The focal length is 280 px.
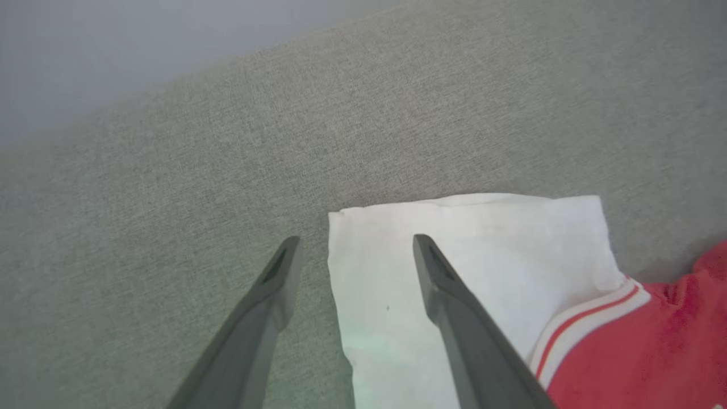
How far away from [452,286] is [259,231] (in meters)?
0.103

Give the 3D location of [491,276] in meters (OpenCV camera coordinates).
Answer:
(0.067, 0.041, 0.144)

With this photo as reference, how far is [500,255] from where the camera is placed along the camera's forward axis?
14.6 cm

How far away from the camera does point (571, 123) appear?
16.7cm

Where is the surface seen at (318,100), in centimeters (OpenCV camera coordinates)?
(-2.5, -5.6, 16.3)

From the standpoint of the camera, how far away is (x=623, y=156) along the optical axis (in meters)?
0.165

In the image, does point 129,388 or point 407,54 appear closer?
point 129,388

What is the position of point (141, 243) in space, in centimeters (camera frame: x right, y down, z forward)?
(-11.3, 2.4, 14.1)

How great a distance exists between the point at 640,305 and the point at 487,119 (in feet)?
0.417

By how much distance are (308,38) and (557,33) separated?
0.556 ft

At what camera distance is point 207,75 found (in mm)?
168

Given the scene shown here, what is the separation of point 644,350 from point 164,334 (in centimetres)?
24.1

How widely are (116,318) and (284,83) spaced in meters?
0.152

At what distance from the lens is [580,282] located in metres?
0.143

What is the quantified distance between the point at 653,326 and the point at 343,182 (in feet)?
0.586

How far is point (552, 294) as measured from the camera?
142mm

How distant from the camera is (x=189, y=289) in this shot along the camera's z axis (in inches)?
5.40

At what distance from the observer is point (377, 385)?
132 millimetres

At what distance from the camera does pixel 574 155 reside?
0.533 ft
